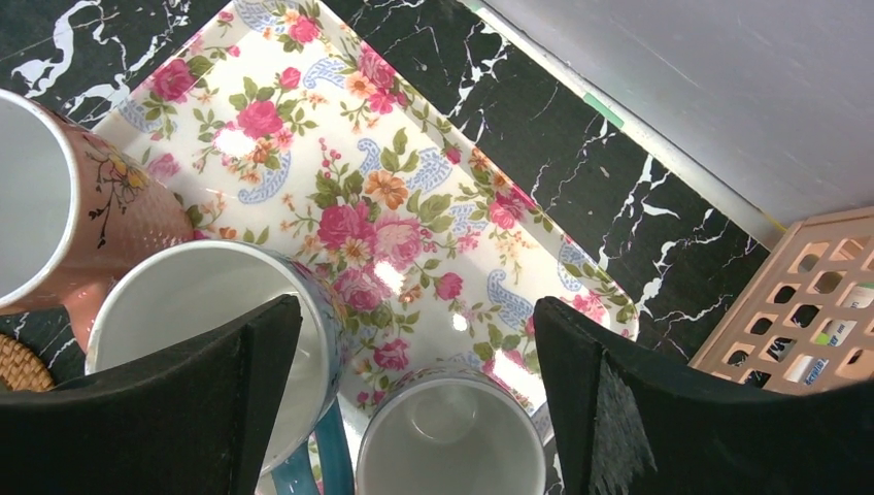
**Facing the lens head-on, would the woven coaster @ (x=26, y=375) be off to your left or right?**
right

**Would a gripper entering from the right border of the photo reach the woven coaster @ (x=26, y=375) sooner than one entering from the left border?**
no

